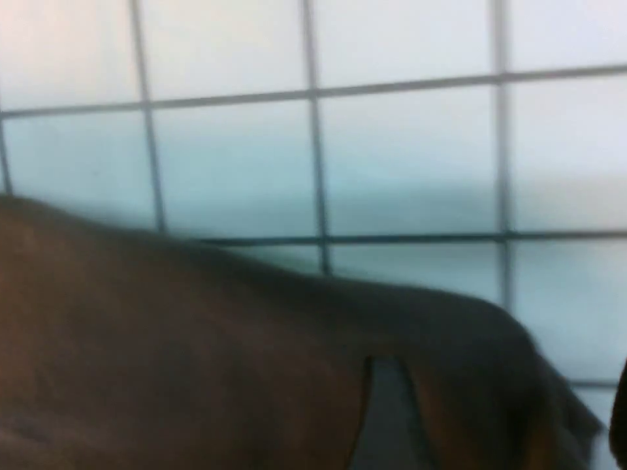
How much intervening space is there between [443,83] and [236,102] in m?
0.06

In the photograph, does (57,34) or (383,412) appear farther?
(57,34)

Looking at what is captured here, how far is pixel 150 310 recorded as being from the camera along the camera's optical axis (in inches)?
6.88

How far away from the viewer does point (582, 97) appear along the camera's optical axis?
148mm

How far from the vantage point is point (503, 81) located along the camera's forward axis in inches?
5.94

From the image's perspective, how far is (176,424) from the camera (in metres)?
0.18

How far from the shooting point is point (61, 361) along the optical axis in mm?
179

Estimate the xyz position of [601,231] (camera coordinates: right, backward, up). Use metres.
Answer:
(0.071, -0.150, 0.001)

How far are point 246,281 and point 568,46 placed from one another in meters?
0.10

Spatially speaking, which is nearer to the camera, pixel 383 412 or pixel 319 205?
pixel 383 412

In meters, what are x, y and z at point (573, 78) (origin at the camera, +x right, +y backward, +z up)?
(0.063, -0.148, 0.038)

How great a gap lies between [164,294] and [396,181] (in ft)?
0.25

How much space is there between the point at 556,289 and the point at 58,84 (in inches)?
5.92

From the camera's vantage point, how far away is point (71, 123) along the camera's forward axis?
17.4cm

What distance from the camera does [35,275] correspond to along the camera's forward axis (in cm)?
17.8

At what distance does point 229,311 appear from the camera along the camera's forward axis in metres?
0.17

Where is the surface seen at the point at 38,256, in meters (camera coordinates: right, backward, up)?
(-0.083, -0.178, -0.007)

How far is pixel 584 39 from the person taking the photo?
147 millimetres

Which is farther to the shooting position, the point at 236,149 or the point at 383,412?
the point at 236,149

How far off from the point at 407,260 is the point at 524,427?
0.181ft

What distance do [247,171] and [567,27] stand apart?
0.09 m
